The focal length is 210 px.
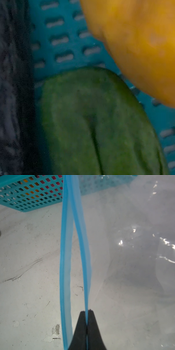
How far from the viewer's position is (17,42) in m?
0.096

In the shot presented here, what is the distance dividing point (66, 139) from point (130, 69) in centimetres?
3.5

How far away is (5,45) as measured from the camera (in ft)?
0.298

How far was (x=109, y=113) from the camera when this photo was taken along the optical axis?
79mm

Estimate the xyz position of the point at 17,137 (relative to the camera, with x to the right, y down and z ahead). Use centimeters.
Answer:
(-2.7, 1.9, 8.9)

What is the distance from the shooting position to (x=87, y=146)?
0.077 m

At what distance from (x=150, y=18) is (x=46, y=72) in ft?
0.248

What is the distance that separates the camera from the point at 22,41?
9.8cm

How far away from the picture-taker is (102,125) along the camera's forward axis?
78 millimetres

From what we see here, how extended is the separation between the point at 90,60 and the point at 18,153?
57mm

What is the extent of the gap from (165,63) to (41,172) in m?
0.072

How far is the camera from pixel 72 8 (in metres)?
0.121

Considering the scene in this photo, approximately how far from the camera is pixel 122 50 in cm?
6.4

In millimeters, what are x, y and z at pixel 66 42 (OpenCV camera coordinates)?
(-10, -22, 121)

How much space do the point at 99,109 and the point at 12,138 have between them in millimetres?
36

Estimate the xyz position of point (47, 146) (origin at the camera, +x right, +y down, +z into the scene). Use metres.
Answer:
(-0.014, 0.021, 0.084)

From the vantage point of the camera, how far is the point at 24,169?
0.089 metres
